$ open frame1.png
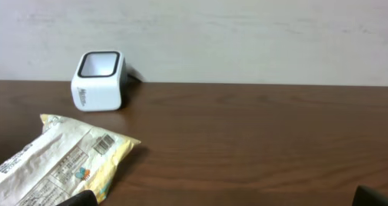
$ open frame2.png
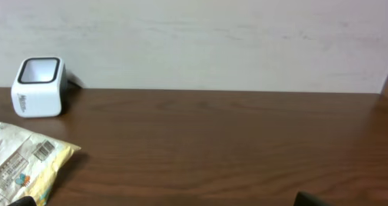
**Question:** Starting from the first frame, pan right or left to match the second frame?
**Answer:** right

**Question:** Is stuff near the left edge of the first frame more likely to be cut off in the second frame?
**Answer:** yes

